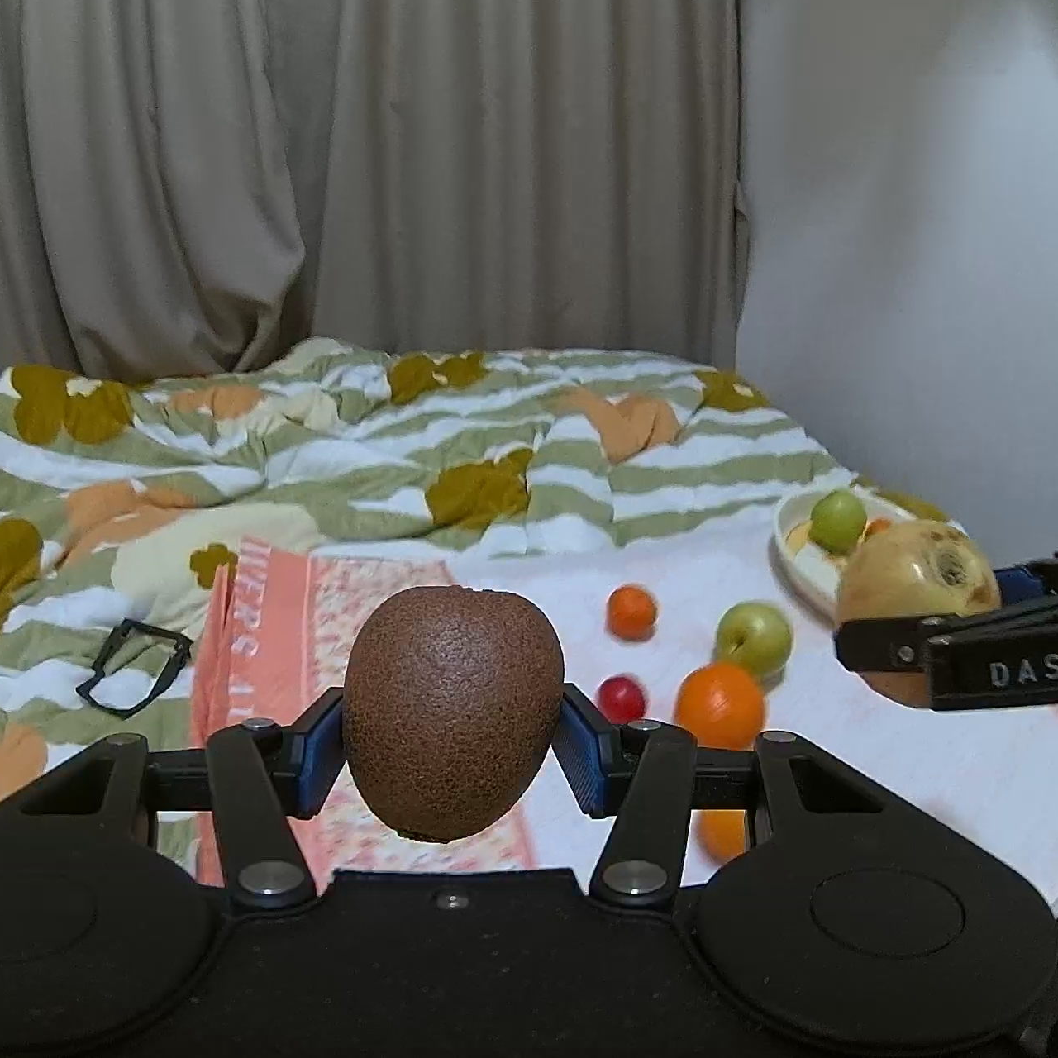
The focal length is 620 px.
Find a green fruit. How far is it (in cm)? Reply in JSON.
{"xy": [841, 515], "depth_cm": 46.7}
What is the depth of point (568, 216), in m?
1.33
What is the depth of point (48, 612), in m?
0.69
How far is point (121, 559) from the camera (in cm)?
73.3
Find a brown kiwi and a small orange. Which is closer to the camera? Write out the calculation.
Brown kiwi: pixel (455, 675), depth ~ 12.6 cm
Small orange: pixel (722, 701), depth ~ 32.6 cm
Depths: 12.6 < 32.6
Closer to the camera: brown kiwi
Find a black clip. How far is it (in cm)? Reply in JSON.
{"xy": [129, 626], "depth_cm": 69.4}
